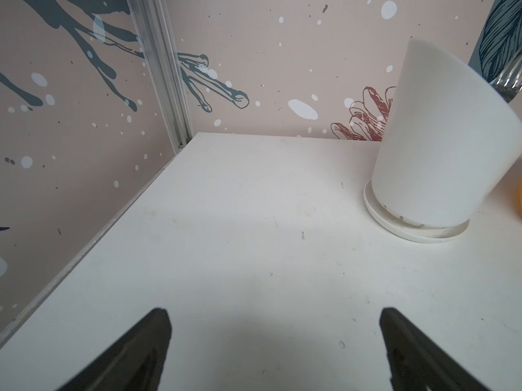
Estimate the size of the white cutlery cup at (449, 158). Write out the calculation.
True span ≈ 13.7 cm
Edges: (430, 227), (475, 71)
Span in the image = √((475 − 430)² + (227 − 71)²) = 162 px
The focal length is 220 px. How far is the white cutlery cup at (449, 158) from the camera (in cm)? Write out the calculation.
Distance = focal length × true span ÷ span in the image = 220 × 13.7 ÷ 162 = 18.6 cm
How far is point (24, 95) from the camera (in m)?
0.233
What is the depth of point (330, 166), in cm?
37.7
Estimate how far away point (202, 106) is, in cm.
45.7
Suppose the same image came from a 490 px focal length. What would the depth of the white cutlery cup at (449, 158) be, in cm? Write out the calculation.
Distance = focal length × true span ÷ span in the image = 490 × 13.7 ÷ 162 = 41.4 cm
